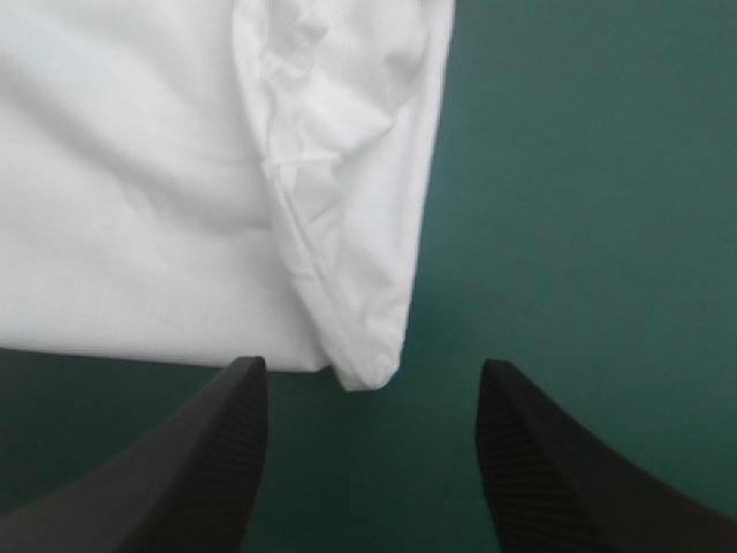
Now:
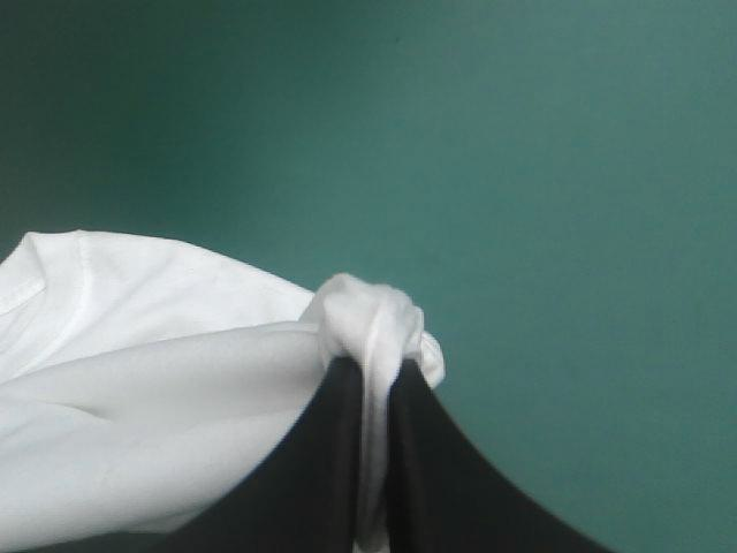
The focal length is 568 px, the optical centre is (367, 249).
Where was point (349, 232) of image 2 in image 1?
out of view
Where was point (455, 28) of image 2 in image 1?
out of view
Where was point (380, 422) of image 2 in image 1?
on the gripper
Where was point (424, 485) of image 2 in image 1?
on the gripper
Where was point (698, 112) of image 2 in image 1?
out of view
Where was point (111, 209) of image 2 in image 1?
out of view
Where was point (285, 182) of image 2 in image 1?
out of view
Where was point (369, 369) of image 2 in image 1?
moved
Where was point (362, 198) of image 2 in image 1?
out of view
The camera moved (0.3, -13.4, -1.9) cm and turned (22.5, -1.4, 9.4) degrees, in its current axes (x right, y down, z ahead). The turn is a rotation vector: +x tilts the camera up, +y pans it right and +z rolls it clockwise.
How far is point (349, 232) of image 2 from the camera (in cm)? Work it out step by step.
Same point in image 1: out of view, so can't triangulate
Depth by eye ~ 31.9 cm
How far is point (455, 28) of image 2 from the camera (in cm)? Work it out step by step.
Same point in image 1: out of view, so can't triangulate
Depth by eye ~ 37.4 cm
